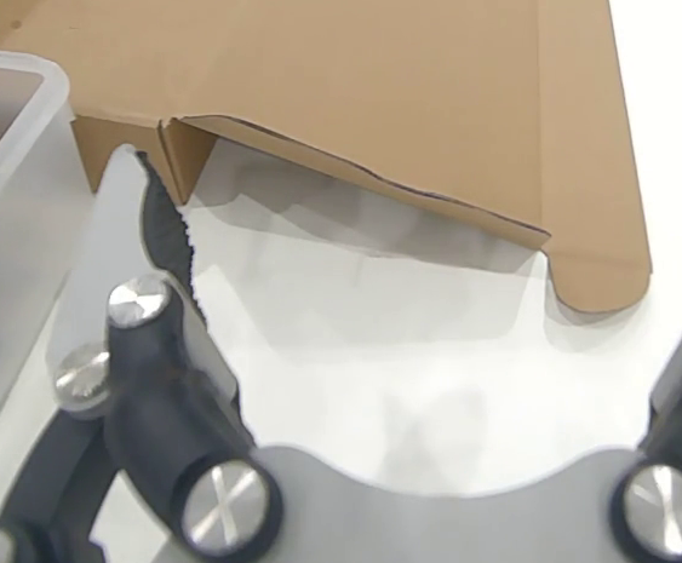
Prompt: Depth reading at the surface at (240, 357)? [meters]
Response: 0.298 metres

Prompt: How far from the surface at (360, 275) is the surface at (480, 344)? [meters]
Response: 0.070 metres

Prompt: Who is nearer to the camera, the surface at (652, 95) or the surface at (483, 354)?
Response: The surface at (483, 354)

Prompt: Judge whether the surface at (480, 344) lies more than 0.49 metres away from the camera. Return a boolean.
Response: False

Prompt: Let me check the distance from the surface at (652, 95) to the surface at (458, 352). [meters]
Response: 0.250 metres

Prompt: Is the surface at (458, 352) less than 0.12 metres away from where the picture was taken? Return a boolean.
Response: False

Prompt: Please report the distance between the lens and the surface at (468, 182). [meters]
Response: 0.313 metres

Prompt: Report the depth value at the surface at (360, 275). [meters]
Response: 0.315 metres

